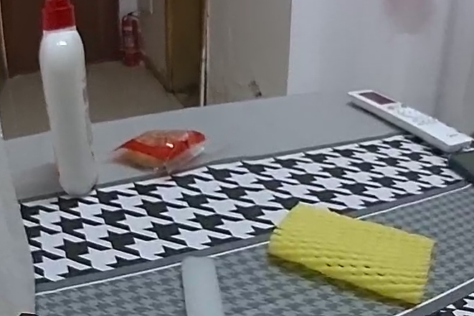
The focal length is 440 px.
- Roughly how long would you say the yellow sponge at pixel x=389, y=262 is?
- ~11.1 cm
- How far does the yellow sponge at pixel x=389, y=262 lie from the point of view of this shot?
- ~28.1 cm
